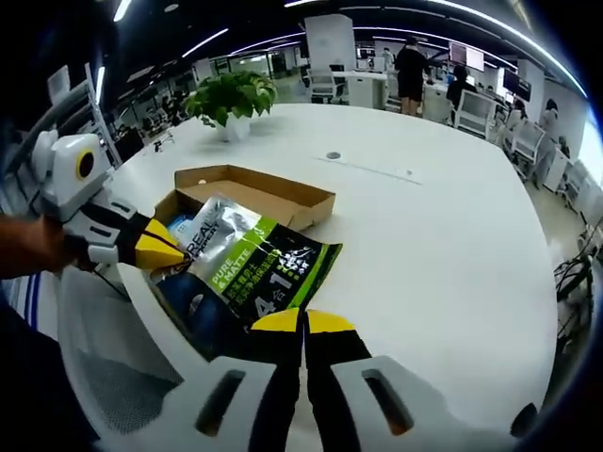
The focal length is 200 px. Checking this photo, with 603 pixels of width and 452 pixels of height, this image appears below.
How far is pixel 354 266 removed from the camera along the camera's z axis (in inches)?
11.42

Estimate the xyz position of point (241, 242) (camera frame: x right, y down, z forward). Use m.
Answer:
(-0.051, 0.017, 0.161)

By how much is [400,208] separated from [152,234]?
39.8 centimetres

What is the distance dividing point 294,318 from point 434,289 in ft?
0.825

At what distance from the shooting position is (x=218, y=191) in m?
0.386

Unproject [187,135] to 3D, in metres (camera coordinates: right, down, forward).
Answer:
(-0.739, -0.564, 1.031)

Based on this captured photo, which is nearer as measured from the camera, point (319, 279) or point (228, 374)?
point (228, 374)

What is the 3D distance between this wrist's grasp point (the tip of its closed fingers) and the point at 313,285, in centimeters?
1.4

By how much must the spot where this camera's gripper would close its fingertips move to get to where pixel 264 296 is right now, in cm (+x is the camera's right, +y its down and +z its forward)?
(-3.8, -0.3, 0.6)

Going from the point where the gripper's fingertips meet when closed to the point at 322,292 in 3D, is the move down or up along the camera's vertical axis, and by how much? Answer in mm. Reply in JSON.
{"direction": "down", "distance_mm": 43}

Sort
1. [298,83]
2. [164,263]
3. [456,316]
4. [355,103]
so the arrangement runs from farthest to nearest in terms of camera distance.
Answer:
[298,83] > [355,103] > [456,316] > [164,263]

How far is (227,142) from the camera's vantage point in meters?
0.739

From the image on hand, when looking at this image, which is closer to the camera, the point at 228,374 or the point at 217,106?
the point at 228,374

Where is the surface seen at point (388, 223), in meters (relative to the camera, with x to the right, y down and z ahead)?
(0.157, 0.001, 0.337)

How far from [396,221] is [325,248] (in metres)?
0.248

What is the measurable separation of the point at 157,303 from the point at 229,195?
0.856 ft

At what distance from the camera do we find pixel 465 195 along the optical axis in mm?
358

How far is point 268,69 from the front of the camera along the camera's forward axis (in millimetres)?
4660

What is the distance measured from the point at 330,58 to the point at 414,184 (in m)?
5.587

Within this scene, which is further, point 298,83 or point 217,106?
point 298,83

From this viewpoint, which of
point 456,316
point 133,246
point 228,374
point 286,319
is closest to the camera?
point 228,374

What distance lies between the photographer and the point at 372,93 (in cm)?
240.9

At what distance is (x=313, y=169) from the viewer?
49.0 centimetres

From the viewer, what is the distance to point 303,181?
458 millimetres

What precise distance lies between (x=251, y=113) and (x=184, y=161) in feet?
1.122

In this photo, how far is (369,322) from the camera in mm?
227

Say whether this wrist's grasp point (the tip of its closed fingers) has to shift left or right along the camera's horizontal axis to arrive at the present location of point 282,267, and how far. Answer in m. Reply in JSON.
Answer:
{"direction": "left", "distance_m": 0.026}
